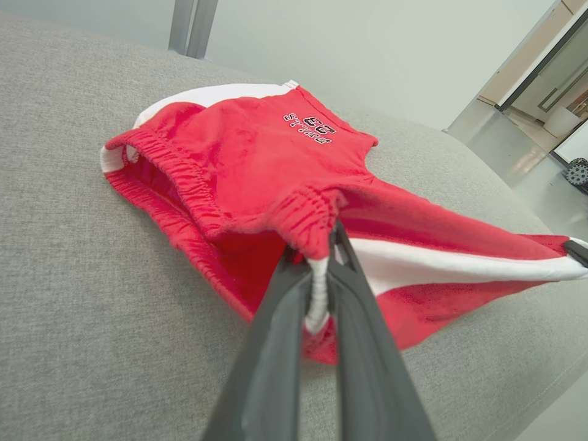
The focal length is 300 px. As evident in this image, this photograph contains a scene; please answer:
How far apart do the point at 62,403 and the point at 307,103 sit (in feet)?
1.235

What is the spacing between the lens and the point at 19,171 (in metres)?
0.177

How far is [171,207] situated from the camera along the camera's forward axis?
18.7 centimetres

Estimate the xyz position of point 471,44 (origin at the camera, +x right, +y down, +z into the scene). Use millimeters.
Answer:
(543, -539, 852)

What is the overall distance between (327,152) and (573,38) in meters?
5.199

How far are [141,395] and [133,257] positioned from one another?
73 millimetres

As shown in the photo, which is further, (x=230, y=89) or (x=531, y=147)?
(x=531, y=147)

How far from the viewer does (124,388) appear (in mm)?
141

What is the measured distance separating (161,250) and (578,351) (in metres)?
0.463

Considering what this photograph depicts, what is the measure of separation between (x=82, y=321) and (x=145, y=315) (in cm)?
2.8

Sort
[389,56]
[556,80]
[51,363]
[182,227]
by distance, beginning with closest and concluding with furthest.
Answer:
[51,363], [182,227], [389,56], [556,80]

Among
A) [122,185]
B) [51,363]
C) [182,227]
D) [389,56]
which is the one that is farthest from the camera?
[389,56]

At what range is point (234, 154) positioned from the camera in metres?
0.243

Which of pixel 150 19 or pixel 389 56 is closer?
pixel 150 19

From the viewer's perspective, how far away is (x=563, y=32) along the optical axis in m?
3.390

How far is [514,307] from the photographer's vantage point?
316 millimetres

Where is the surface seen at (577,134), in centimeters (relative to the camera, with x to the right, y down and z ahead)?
(327.4, -99.0, 314.6)

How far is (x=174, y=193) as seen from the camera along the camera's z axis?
0.625 ft

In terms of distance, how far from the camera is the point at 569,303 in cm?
38.0

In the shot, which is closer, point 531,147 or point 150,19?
point 150,19

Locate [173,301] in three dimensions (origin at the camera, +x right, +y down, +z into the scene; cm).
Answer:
(-6.8, 4.5, 17.1)

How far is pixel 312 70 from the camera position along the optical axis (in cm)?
76.3

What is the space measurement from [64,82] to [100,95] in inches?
1.14
